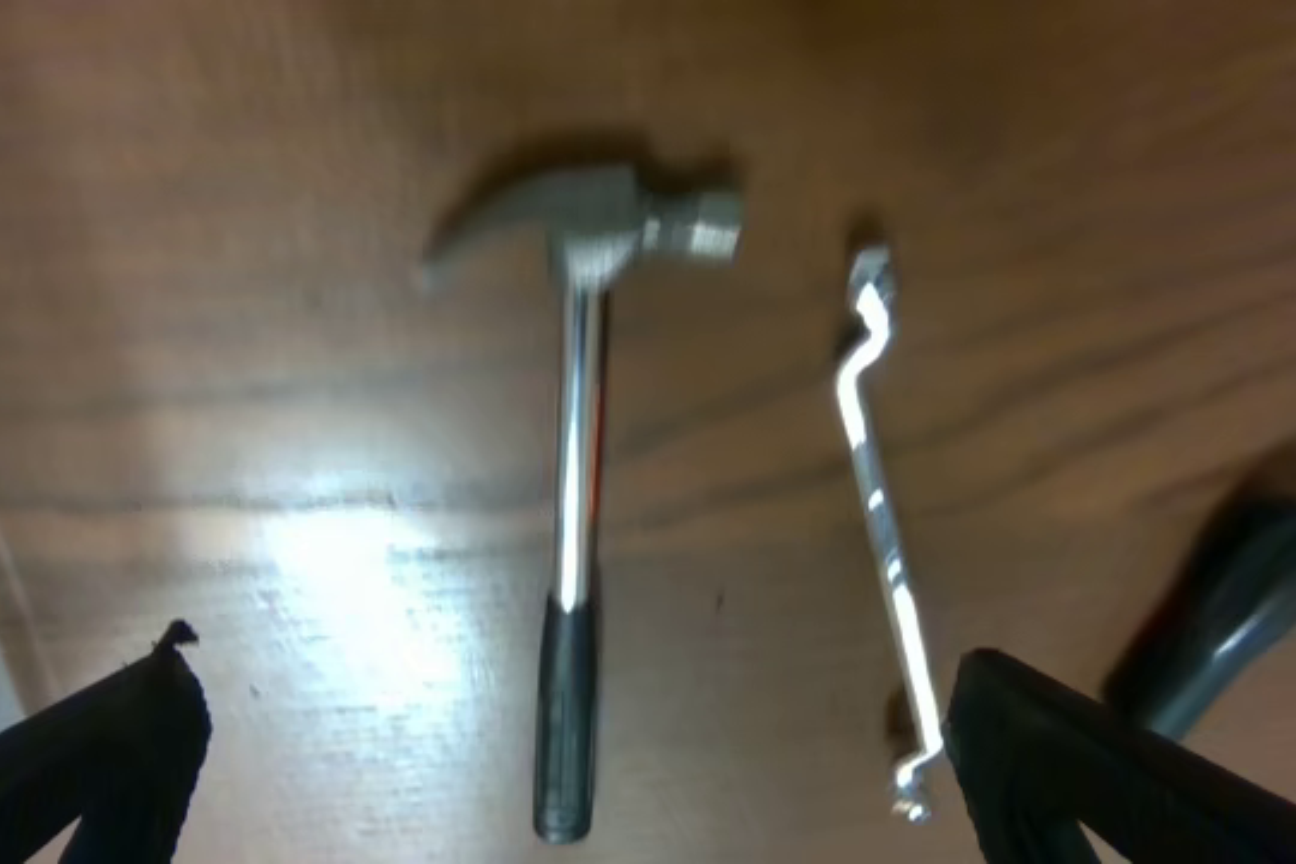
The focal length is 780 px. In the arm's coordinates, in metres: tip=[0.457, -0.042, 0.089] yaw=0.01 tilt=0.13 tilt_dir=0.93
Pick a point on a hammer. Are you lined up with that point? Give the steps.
Hammer: at (574, 481)
Going straight down, the gripper lands at: (539, 440)
Error right in the image ≈ 0.009 m
Error up in the image ≈ -0.010 m
Image right, in the arm's axes = (cos(yaw), sin(yaw)) = (cos(0.01), sin(0.01)) = (1.000, 0.010)
Image up, in the arm's axes = (-sin(yaw), cos(yaw)) = (-0.010, 1.000)
Move = error right × image right + error up × image up = 0.009 × (1.000, 0.010) + (-0.010) × (-0.010, 1.000) = (0.009, -0.010) m
Target = tip + move = (0.457, -0.042) + (0.009, -0.010) = (0.466, -0.052) m
Length of the move = √(0.009² + (-0.010)²) = 0.013 m
Lined up (within 0.02 m)? 0.013 < 0.02, so yes
